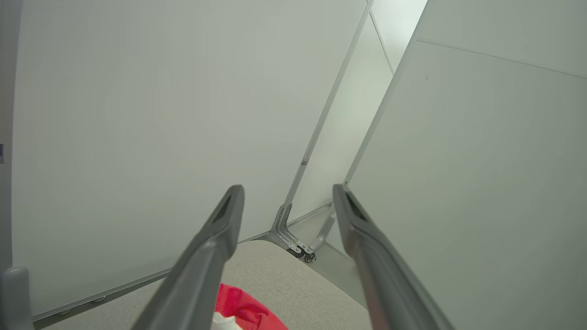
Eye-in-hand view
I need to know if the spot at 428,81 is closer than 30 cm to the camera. no
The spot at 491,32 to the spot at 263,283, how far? 97.8 cm
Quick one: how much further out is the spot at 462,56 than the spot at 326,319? 27.8 cm
